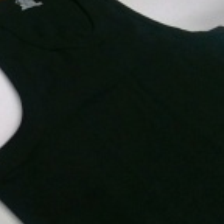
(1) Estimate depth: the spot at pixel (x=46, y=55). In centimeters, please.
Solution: 34.4 centimeters
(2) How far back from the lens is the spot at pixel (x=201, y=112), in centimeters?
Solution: 35.3 centimeters
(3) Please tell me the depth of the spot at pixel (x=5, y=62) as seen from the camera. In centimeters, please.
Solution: 31.9 centimeters
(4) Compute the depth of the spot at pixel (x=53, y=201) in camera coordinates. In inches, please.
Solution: 9.3 inches
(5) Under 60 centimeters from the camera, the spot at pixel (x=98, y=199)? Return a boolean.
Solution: True
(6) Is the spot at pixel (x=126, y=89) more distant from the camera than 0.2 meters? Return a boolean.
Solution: True
